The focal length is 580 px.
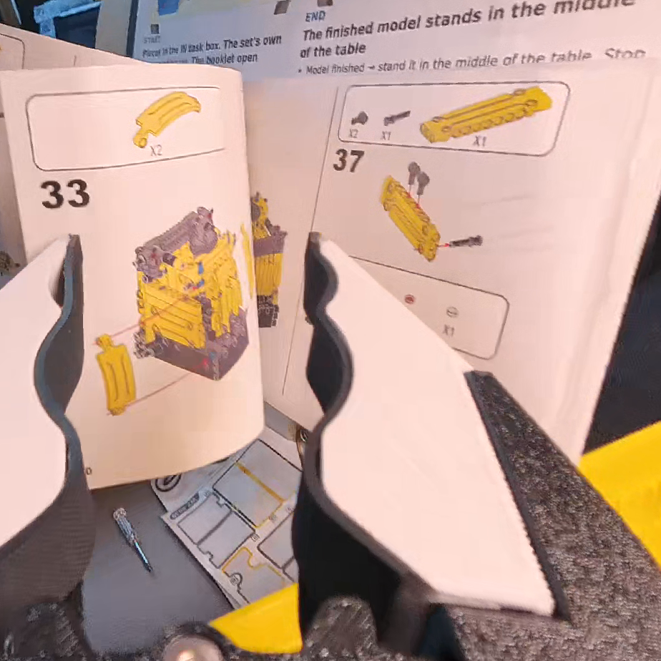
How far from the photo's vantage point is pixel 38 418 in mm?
76

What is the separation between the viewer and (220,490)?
416 mm

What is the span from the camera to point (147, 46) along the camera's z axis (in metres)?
0.311

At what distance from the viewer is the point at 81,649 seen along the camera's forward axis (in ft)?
0.179

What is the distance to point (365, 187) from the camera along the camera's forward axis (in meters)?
0.200

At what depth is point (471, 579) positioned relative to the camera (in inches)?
2.75

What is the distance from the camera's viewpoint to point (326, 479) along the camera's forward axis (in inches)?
3.04
